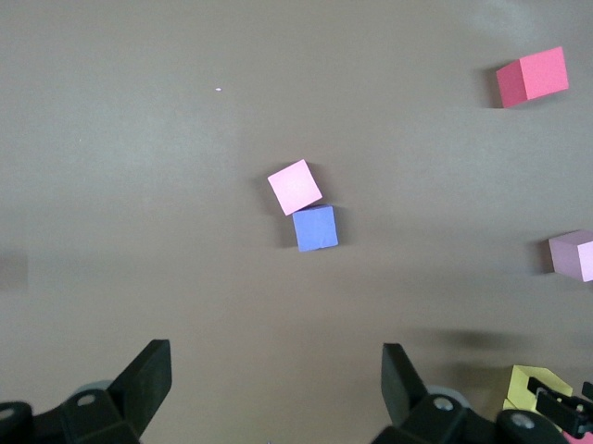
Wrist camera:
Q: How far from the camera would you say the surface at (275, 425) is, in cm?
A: roughly 63 centimetres
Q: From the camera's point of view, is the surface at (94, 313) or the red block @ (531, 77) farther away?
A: the surface at (94, 313)
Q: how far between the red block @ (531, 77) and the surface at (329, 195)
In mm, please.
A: roughly 334 millimetres
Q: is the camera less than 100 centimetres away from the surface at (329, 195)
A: yes
